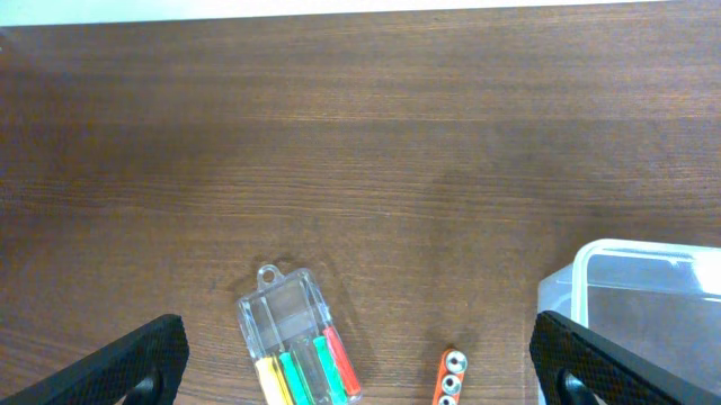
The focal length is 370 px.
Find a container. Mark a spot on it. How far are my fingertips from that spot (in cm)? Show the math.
Where the fingertips would meet: at (357, 333), depth: about 9.5 cm
Container: at (304, 369), depth: about 29.7 cm
Forward = object depth - fingertip depth = 29.7 - 9.5 = 20.2 cm
Right of the fingertips: about -4.5 cm
Down from the fingertips: about 10.1 cm
Distance = sqrt(forward^2 + right^2 + down^2) = sqrt(20.2^2 + (-4.5)^2 + 10.1^2) = 23.0 cm
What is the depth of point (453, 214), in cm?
33.6
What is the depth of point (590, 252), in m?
0.21
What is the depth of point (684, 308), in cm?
29.0
